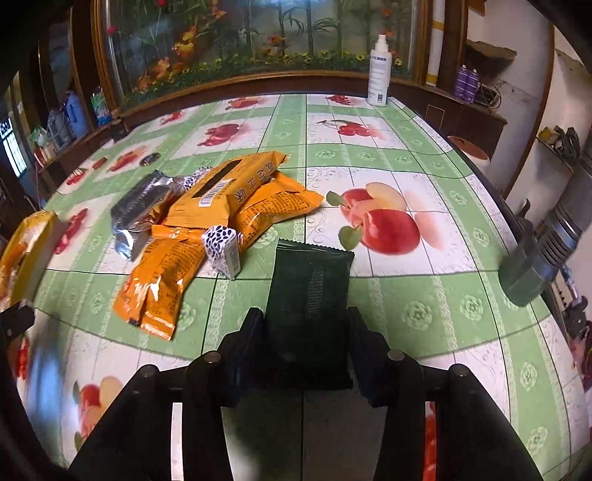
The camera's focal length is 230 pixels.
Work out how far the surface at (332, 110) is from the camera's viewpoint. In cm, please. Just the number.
35.9
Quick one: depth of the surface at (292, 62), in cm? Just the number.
84.7
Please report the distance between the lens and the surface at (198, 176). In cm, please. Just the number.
20.1
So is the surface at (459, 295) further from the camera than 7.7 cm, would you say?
yes
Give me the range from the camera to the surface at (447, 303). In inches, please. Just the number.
5.2
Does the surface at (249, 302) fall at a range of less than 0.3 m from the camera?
yes
